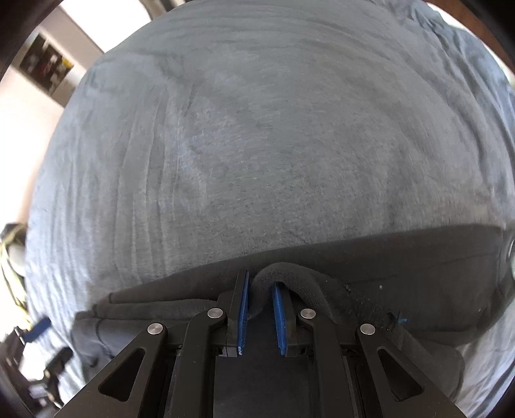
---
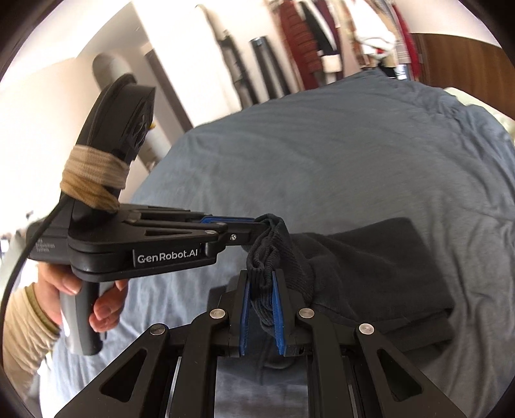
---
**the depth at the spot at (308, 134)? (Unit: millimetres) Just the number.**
550

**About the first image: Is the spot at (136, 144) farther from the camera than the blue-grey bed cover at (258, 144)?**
Yes

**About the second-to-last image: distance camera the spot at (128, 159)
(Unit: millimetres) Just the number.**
200

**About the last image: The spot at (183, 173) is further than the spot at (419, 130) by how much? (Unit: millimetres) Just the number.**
265

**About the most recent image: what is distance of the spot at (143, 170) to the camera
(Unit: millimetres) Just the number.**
2208

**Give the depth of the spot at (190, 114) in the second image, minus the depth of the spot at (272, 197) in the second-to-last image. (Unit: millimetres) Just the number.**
1447

